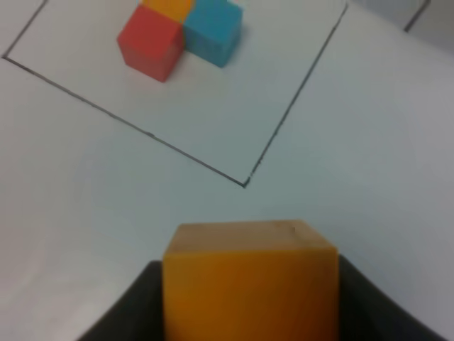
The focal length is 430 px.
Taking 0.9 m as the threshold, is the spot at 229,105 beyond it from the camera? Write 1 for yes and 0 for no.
0
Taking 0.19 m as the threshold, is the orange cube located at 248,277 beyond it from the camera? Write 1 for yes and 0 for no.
0
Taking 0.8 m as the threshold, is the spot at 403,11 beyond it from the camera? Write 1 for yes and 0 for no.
0
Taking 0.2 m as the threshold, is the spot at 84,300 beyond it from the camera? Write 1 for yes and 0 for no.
0
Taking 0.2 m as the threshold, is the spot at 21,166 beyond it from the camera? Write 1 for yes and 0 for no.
1
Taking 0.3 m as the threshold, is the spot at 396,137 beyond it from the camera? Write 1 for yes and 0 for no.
1
